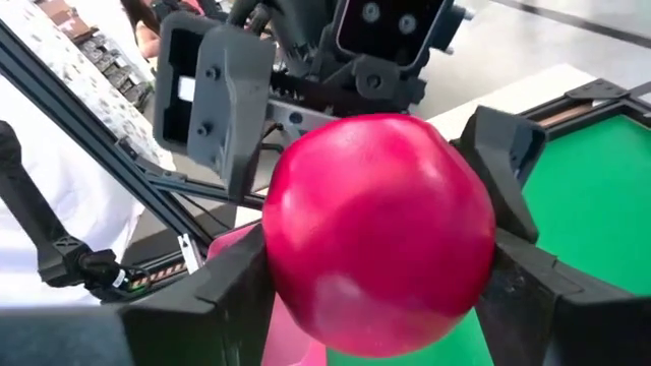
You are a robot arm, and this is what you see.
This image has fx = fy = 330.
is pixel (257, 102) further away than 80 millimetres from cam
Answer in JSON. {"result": true}
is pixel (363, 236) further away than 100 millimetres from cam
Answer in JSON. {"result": false}
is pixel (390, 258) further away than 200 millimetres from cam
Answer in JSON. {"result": false}
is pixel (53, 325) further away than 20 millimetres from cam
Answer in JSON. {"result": true}
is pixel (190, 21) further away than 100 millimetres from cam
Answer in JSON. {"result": true}
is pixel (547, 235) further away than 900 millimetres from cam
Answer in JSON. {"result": false}
